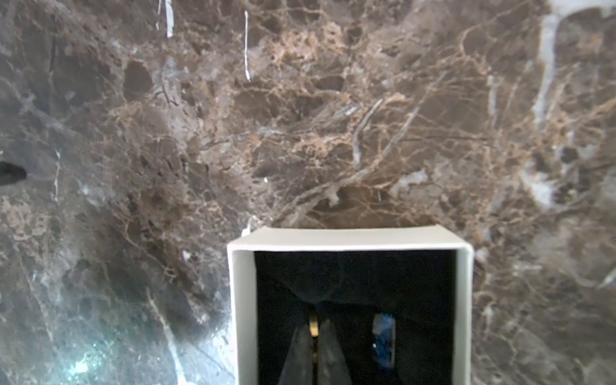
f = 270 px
What's the distance between the surface at <379, 369> and the surface at <186, 106> in inches? Round it. Answer: Taking depth into account, the surface at <379, 369> and the surface at <186, 106> are 5 inches apart.
Along the viewing direction, how far away is the surface at <532, 129> in inches? Round it. Answer: The surface at <532, 129> has a depth from the camera of 4 inches.
What's the distance to the surface at <320, 47> from the camera position in inches? Round it. Answer: The range from the camera to the surface at <320, 47> is 4 inches.
What's the depth of the surface at <287, 72> in this frame in inches? Round it. Answer: Measured from the camera, the surface at <287, 72> is 4 inches away.
I'd like to know the distance between the surface at <320, 47> and the surface at <532, 129>. I need it in inches. Round it. Answer: The real-world distance between the surface at <320, 47> and the surface at <532, 129> is approximately 3 inches.
From where the camera stands, is the surface at <379, 369> or the surface at <89, 100> closer? Answer: Between the surface at <379, 369> and the surface at <89, 100>, the one more in the foreground is the surface at <379, 369>.
Camera distance of the surface at <186, 106> in inches? Round it. Answer: Looking through the camera, the surface at <186, 106> is about 5 inches away.
Any idea how far the surface at <89, 100> is from the surface at <287, 72> in inches? Round it. Answer: The surface at <89, 100> and the surface at <287, 72> sit about 4 inches from each other.
